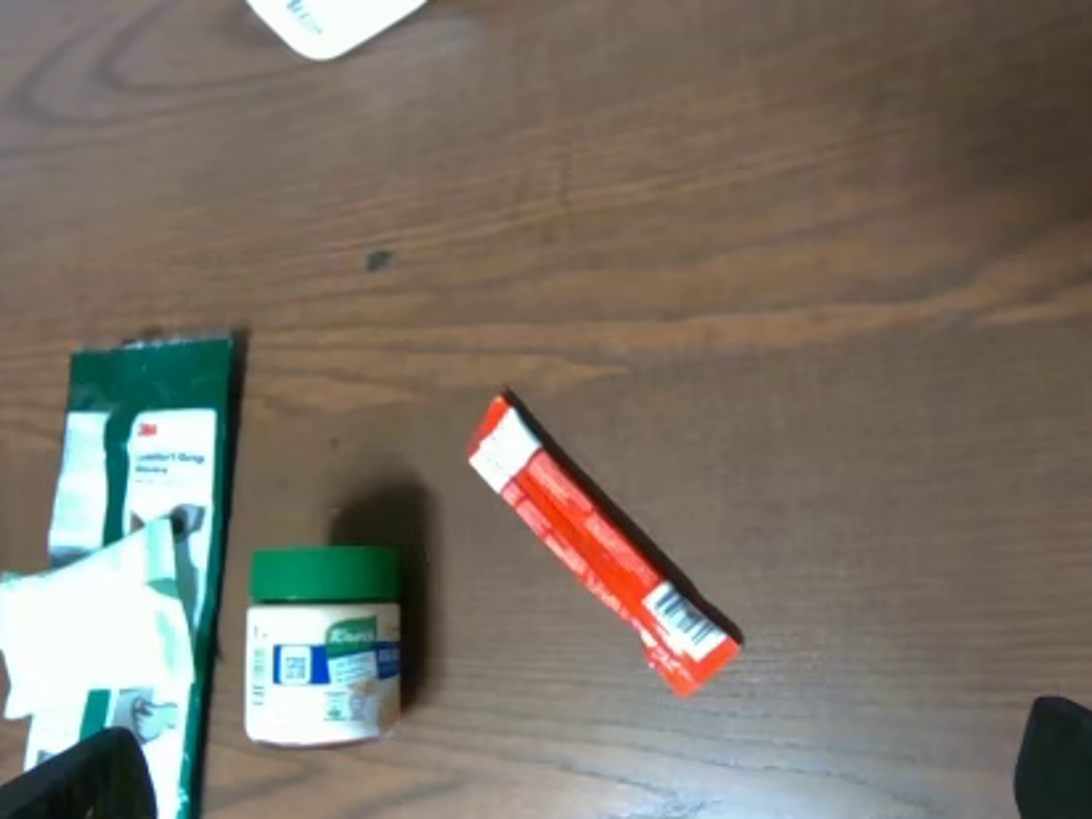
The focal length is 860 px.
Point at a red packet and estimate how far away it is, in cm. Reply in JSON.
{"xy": [687, 645], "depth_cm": 34.4}
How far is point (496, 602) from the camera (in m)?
0.393
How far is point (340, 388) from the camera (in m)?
0.444
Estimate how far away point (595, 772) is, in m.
0.365
